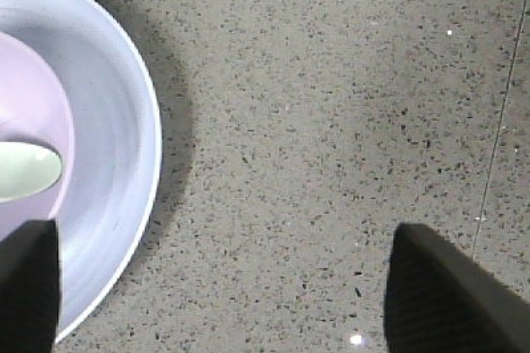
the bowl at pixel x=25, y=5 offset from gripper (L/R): left 5 inches
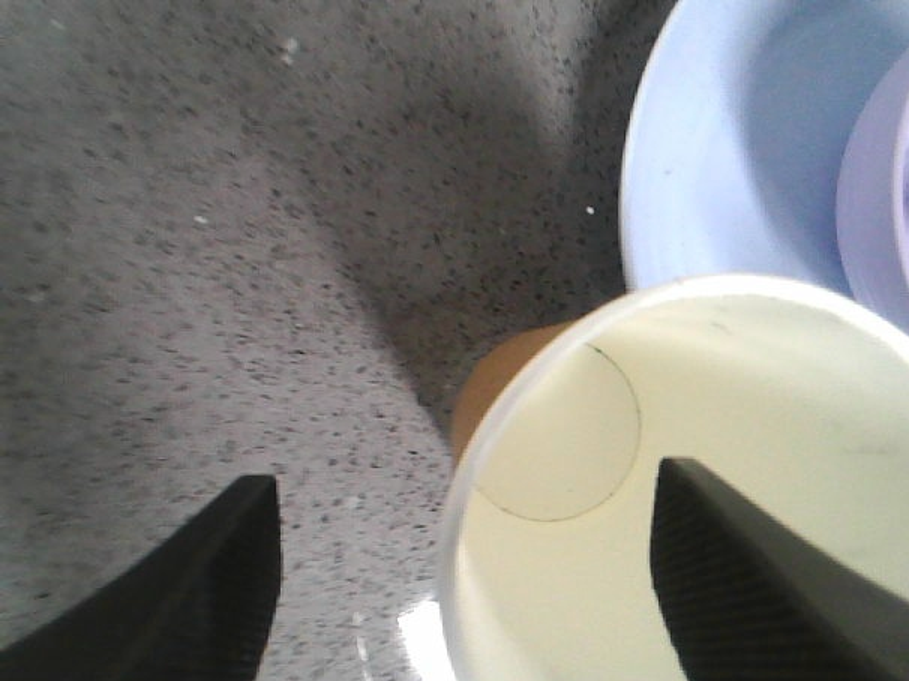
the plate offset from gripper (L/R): right 4 inches
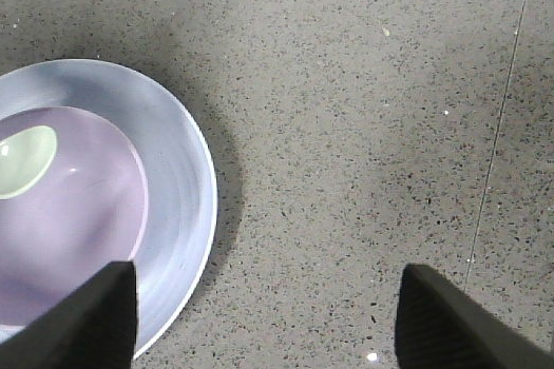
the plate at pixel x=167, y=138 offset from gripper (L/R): left 3 inches
